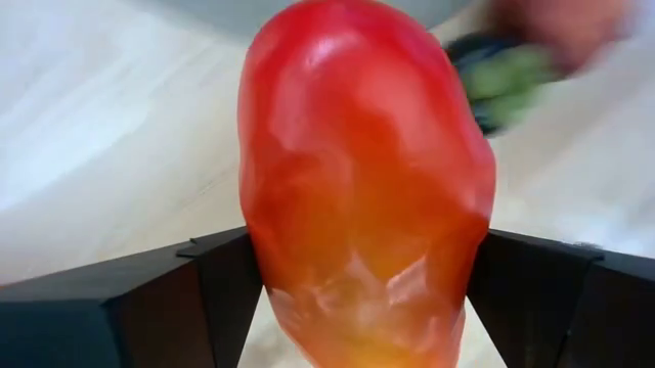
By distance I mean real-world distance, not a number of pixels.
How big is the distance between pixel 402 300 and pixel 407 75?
0.053 metres

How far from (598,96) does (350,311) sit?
1.025 feet

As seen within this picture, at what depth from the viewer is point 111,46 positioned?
0.520ft

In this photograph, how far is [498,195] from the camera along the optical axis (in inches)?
9.86

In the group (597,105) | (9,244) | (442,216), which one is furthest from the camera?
(597,105)

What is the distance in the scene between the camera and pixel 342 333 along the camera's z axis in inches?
3.35

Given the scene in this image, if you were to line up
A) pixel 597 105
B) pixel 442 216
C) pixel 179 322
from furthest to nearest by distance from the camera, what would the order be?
1. pixel 597 105
2. pixel 442 216
3. pixel 179 322

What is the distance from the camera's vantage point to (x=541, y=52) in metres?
0.195

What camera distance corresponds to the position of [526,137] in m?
0.254

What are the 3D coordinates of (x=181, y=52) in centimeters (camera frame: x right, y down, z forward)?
(-7.6, -6.9, 16.9)

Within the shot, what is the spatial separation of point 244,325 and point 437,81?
0.251 feet

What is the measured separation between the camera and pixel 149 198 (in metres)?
0.170

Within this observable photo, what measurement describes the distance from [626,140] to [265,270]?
1.165 ft

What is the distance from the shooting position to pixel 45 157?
15.4 centimetres

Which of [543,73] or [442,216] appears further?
[543,73]

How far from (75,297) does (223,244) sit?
35 mm

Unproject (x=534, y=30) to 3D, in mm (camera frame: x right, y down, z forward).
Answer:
(120, -92, 192)

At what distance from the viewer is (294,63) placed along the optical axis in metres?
0.070

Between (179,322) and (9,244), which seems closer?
(179,322)

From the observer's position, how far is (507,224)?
256 mm

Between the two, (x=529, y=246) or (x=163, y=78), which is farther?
(x=163, y=78)

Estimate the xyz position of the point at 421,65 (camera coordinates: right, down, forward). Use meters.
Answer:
(0.020, -0.026, 0.071)

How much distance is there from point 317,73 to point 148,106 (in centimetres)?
13.3
